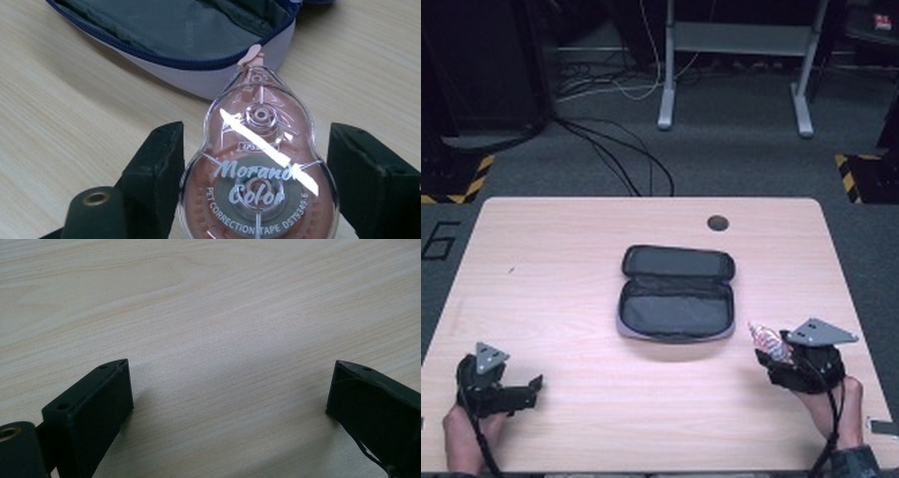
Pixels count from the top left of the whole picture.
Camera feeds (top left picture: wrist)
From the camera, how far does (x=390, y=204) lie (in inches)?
2.59

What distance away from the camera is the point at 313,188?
81 mm

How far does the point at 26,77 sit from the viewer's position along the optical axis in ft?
0.77

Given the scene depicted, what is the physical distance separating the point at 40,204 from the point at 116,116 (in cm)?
7.1

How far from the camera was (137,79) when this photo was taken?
0.761 ft

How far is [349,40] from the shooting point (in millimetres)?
260

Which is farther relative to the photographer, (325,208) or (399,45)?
(399,45)

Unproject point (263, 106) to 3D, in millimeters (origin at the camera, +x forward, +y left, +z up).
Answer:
(96, -18, 4)

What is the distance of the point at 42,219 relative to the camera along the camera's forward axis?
0.17m

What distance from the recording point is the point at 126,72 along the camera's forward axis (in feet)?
0.78

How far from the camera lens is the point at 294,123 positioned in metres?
0.09

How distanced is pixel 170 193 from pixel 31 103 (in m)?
0.18

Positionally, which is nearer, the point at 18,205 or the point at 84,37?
the point at 18,205

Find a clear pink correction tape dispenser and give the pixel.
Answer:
[258,190]

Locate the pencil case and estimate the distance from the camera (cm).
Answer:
[147,9], 27.2 cm

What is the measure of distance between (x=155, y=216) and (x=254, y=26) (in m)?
0.22

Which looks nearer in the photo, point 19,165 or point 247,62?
point 247,62

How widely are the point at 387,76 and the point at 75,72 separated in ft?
0.83

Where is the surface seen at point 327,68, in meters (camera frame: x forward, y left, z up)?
(0.239, -0.098, 0.043)
